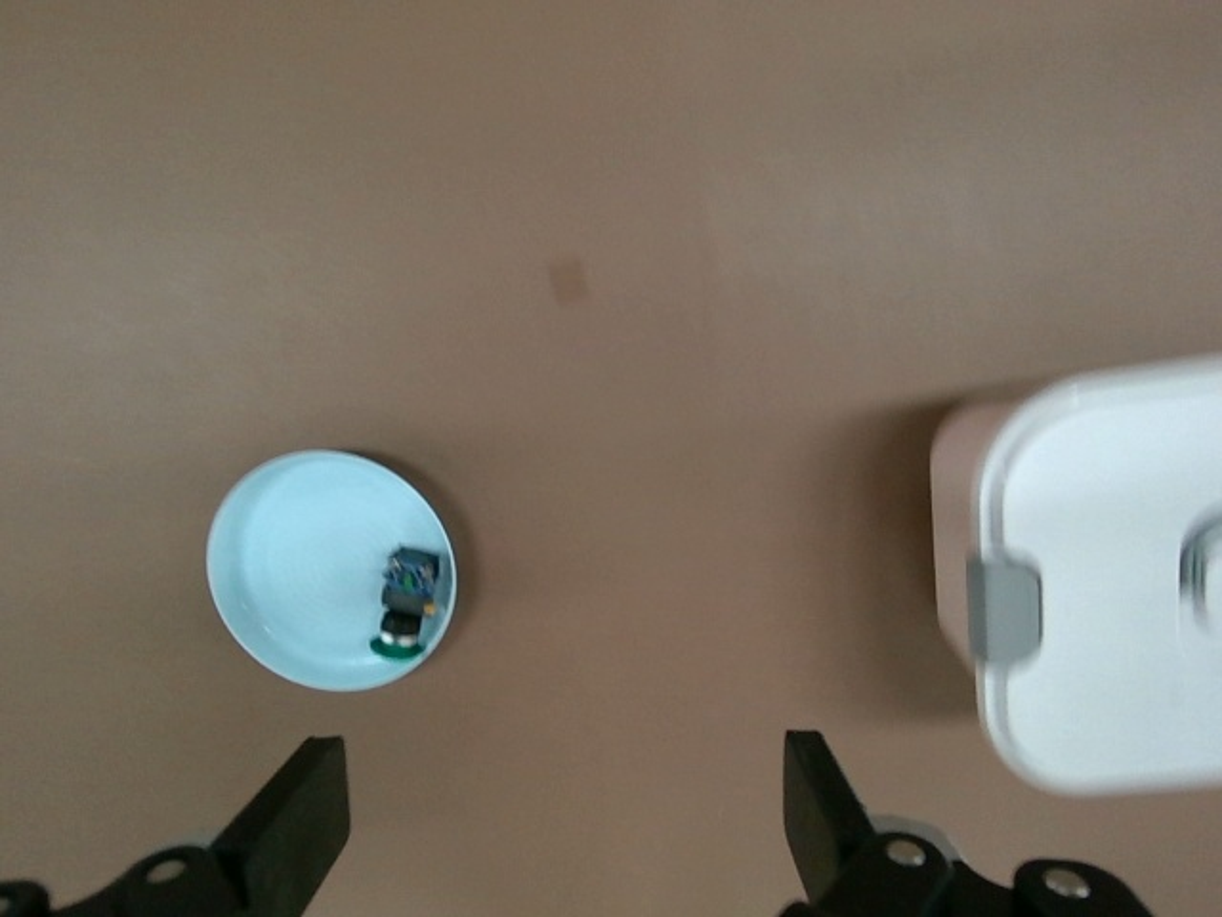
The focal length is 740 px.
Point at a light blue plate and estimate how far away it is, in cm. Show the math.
Location: (287, 562)
Endpoints: (207, 571), (455, 571)
Apparent span = 455 − 207 = 248 px
Physical span ≈ 18.6 cm
Depth = focal length × physical span ÷ apparent span = 740 × 18.6 ÷ 248 = 55.5 cm
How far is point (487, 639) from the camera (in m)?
0.574
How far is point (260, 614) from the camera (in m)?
0.569
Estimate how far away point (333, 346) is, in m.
0.534
